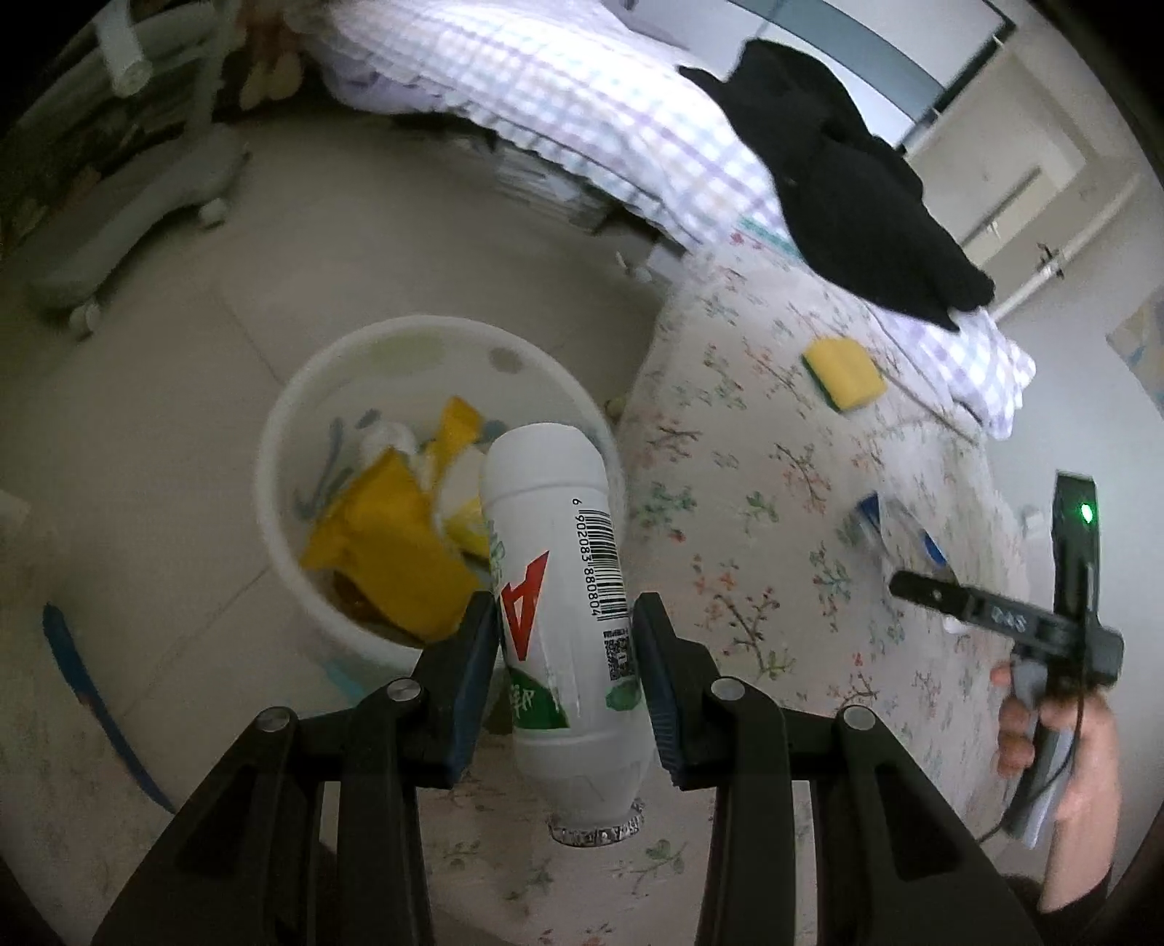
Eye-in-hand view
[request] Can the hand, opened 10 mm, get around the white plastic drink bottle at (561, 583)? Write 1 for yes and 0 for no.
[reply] 0
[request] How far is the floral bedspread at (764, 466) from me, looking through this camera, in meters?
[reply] Approximately 0.268 m.
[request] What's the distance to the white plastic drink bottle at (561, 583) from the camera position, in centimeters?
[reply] Looks like 9.8 cm.
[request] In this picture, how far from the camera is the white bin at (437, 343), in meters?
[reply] 0.241 m, roughly.
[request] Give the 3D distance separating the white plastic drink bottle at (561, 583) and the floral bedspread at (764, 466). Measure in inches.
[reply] Best guess: 8.4 in.
